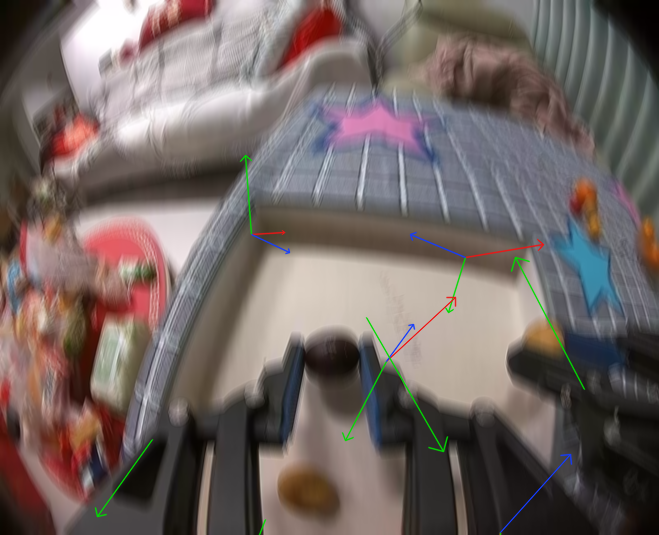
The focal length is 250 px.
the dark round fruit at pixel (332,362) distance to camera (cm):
10.9
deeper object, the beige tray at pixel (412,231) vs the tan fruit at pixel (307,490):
beige tray
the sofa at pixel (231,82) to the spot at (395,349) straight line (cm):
131.9
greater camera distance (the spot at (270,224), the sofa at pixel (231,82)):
sofa at pixel (231,82)
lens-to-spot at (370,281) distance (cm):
16.6
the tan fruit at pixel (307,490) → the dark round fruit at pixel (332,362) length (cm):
6.2
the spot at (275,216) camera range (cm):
17.7
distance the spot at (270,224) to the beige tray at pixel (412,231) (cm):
10.1
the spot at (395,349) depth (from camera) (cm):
14.1
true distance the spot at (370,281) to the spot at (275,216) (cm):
8.2
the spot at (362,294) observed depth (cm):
16.2
